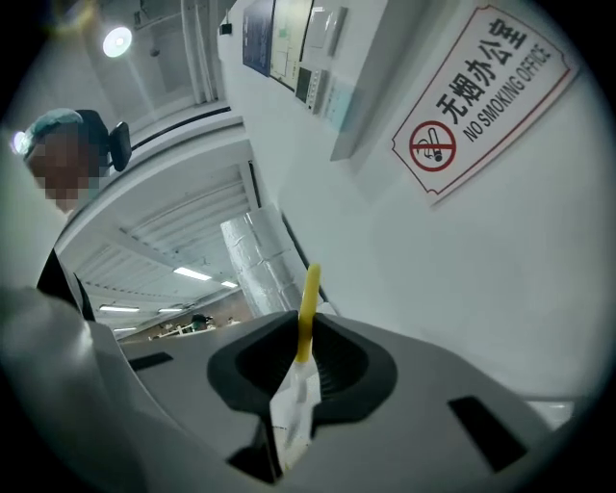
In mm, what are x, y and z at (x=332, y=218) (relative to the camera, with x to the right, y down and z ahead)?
(71, -78, 423)

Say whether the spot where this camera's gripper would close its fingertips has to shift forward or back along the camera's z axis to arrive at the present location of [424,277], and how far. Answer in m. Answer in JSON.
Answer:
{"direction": "forward", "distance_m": 0.104}

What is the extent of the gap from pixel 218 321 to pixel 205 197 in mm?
5355

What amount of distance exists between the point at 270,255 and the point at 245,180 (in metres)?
1.314

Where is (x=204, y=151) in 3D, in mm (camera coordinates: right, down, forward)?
(-851, -759, 921)

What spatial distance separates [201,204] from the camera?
1.714 m

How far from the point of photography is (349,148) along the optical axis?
249mm

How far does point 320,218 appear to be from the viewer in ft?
1.601

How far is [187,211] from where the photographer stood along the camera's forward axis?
64.74 inches

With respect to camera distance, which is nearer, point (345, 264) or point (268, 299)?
point (345, 264)

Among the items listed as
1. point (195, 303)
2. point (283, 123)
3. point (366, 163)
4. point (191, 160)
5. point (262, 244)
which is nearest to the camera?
point (366, 163)

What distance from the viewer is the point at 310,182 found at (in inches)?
18.08

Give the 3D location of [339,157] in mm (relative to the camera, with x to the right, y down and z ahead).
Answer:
(62, -174, 263)

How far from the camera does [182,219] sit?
1698mm

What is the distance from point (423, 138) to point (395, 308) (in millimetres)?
342

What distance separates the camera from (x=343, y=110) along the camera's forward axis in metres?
0.175

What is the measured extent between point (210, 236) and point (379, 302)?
2903 millimetres

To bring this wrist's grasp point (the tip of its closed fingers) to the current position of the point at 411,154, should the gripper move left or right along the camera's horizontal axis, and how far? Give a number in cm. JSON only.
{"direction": "right", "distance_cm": 15.3}

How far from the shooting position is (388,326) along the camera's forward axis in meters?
0.344

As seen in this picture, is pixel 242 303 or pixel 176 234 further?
pixel 242 303

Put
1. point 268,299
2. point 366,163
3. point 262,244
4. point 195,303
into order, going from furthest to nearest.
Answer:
point 195,303 > point 262,244 > point 268,299 > point 366,163

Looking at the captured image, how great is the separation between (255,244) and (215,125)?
4.014 ft

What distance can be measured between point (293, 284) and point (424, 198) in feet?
2.261

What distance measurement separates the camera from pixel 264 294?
710 mm

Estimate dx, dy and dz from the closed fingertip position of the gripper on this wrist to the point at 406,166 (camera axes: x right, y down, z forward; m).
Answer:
(0.152, -0.169, 0.070)

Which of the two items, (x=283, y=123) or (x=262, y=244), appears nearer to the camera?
(x=283, y=123)

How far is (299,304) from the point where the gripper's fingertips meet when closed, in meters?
0.666
